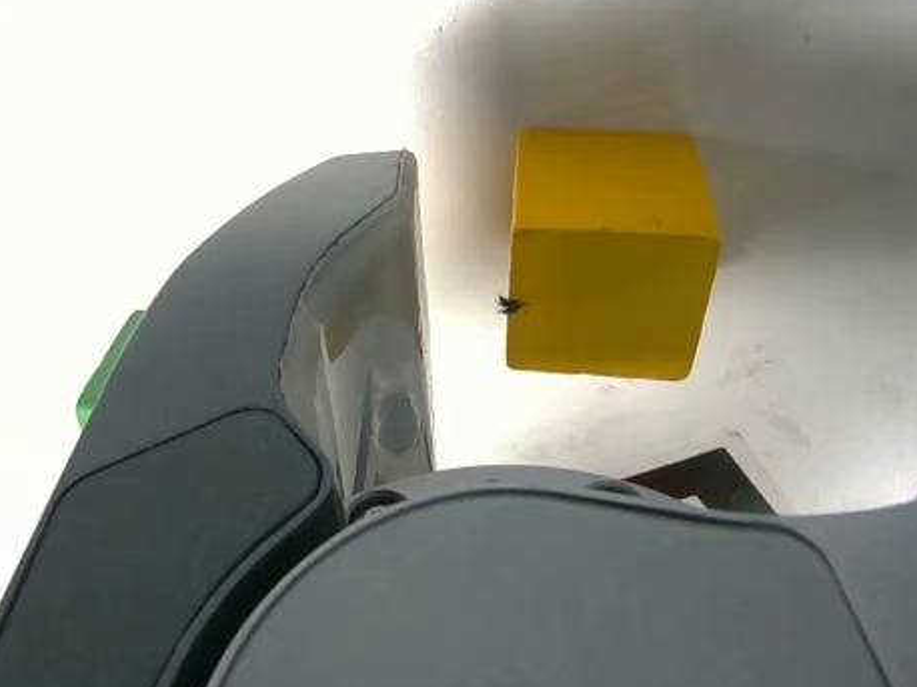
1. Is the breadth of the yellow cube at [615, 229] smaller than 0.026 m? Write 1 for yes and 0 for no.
0
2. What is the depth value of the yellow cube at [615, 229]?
The camera is 0.150 m from the yellow cube at [615, 229].
